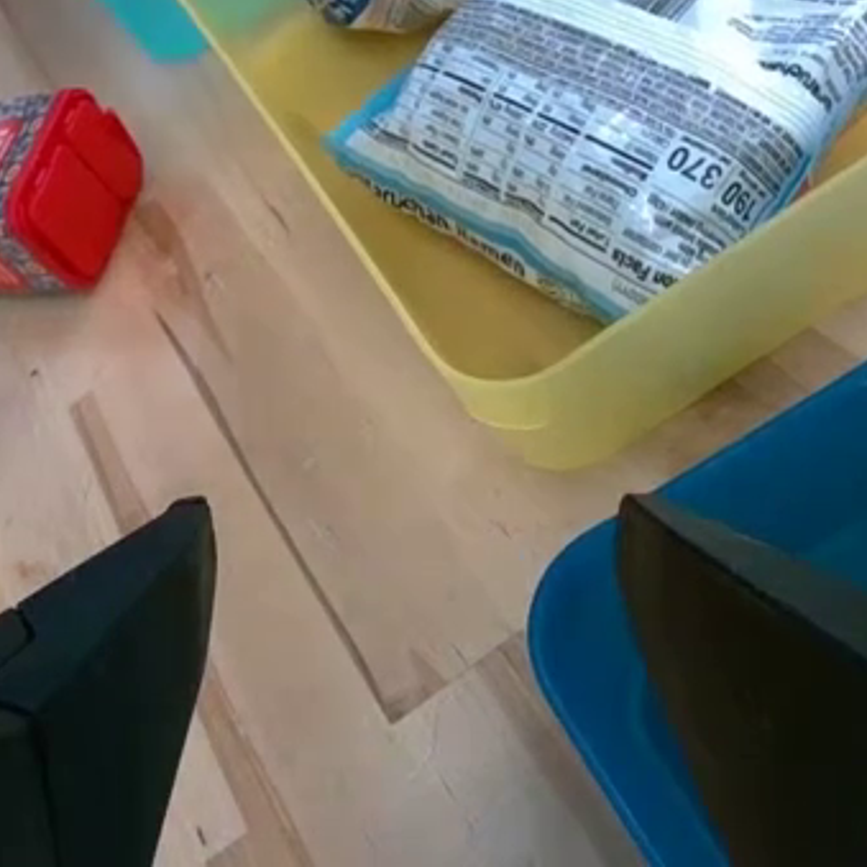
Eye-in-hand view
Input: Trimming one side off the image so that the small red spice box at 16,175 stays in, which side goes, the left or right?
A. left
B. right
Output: B. right
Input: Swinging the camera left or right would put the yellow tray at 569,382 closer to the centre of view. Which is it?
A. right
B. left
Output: A. right
